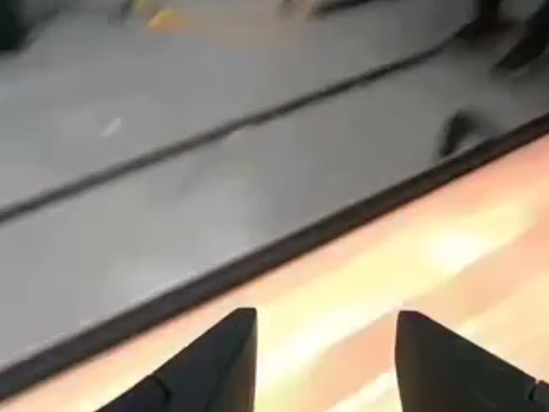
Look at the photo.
Input: From the camera, how far is point x=88, y=145? Round it.
Output: approximately 2.1 meters
Input: How far does point x=140, y=17 lie from the point of view of this shot? Round it.
Output: approximately 3.0 meters
Input: When you look at this picture and think about how far things are from the camera, which would you say is nearer, point x=521, y=61 or point x=544, y=305?
Output: point x=544, y=305
Input: What's the depth to point x=93, y=130? Round it.
Output: approximately 2.2 meters
Input: Estimate how far from the lens point x=5, y=29 is. Round it.
Output: approximately 2.6 meters
